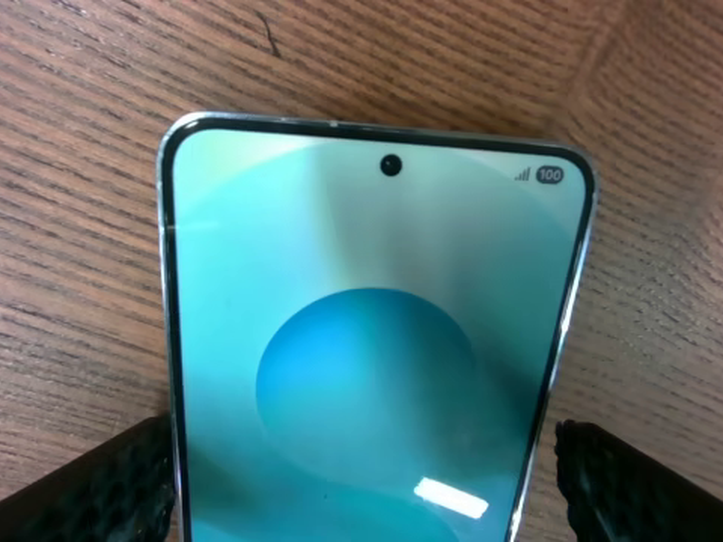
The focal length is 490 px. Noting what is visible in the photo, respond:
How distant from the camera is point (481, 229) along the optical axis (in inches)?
3.02

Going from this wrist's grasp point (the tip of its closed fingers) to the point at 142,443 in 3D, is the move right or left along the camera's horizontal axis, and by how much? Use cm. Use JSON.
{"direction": "left", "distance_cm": 4.0}

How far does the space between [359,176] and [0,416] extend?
0.08 m

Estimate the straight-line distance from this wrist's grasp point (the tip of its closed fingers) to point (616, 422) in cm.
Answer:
5.8

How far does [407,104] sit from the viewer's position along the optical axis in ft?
0.27

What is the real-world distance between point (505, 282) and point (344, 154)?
33 mm

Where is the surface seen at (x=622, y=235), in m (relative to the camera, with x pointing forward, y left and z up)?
(0.094, -0.051, 0.007)

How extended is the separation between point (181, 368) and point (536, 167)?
66mm

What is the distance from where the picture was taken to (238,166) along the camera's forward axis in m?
0.07

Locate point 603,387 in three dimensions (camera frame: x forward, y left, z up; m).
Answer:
(0.105, -0.053, -0.026)

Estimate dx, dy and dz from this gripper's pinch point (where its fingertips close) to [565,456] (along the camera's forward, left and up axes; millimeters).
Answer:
(5, -41, -5)

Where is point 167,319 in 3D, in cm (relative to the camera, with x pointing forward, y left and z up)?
(8.0, 3.1, -0.8)

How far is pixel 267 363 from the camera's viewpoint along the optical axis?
3.21 inches

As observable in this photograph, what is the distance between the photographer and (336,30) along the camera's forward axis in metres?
0.08

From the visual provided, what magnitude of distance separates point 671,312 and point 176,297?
9.7 centimetres

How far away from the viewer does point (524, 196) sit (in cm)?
7.6

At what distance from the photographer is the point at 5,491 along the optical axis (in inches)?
3.85

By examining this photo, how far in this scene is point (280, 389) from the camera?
0.273ft

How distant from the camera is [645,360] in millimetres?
104

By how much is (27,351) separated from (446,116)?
0.09 meters

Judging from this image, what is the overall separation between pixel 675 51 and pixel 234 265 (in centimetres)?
8.4
